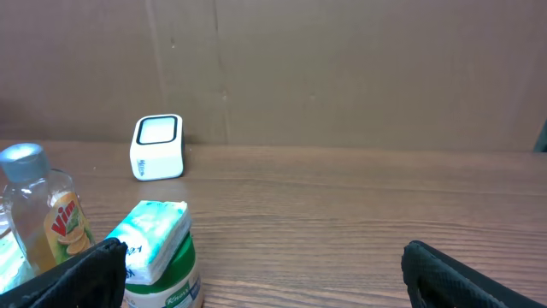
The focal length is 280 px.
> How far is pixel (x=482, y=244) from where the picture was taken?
347 millimeters, roughly.
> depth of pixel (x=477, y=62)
Estimated at 512 millimeters.
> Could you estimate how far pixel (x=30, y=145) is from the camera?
Looks like 250 millimeters.
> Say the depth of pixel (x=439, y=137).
That's 583 millimeters.
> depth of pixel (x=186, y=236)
About 251 millimeters.
